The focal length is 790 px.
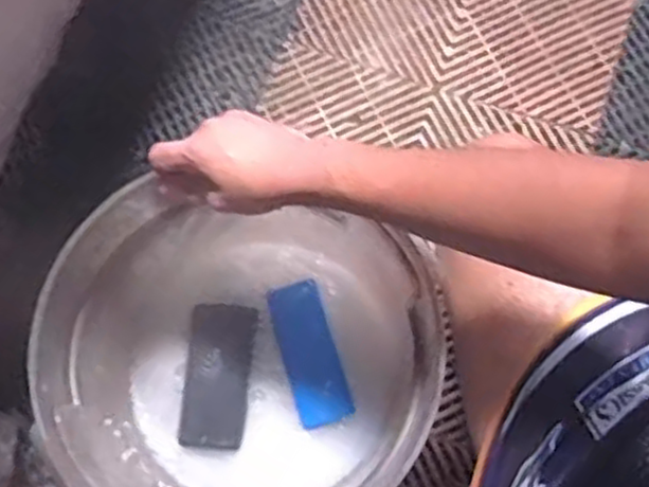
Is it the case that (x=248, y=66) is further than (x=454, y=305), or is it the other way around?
(x=248, y=66)

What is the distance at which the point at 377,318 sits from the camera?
0.779 meters

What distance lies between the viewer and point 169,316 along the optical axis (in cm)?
81.7

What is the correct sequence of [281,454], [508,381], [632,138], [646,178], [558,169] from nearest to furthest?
[646,178]
[558,169]
[508,381]
[281,454]
[632,138]

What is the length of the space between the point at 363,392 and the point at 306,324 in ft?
0.288

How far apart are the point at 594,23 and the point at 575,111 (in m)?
0.117

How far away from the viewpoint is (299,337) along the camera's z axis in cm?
79.3

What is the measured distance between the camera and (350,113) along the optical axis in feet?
3.134

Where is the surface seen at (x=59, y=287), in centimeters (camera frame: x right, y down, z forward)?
(-20.9, 3.5, 62.8)

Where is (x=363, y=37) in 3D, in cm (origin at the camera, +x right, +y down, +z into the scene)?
(4.8, -25.2, 97.3)

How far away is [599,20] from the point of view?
957 millimetres

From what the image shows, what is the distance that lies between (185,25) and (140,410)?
48.0 centimetres

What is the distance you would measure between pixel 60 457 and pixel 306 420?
25.8 cm

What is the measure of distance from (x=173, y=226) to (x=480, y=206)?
331mm

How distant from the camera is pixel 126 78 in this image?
97.7 centimetres

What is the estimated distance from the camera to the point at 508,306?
0.625 m

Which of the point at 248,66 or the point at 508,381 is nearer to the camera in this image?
the point at 508,381

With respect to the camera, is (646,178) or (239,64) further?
(239,64)

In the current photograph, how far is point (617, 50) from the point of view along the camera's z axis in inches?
37.12

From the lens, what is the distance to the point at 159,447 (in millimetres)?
791

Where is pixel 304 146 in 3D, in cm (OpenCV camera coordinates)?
(-1.5, -7.0, 57.7)

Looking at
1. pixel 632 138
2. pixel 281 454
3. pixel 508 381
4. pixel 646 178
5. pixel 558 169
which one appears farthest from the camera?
pixel 632 138

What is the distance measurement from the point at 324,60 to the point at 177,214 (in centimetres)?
35.2
